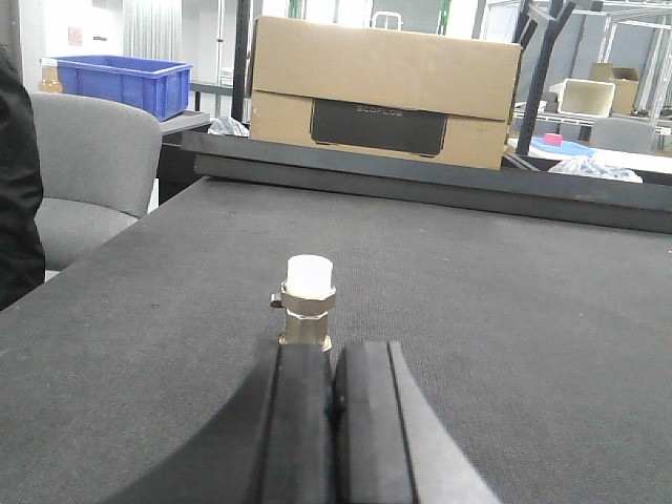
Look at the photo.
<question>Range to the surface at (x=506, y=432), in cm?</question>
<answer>34 centimetres</answer>
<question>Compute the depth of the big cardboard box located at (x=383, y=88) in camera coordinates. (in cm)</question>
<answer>89 centimetres</answer>
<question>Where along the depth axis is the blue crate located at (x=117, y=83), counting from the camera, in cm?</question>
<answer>140 centimetres</answer>
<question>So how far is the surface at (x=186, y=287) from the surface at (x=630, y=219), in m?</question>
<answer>0.86 metres</answer>
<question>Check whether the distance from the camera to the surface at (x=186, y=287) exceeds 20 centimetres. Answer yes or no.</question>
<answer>yes</answer>
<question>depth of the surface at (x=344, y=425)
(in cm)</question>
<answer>8 centimetres</answer>
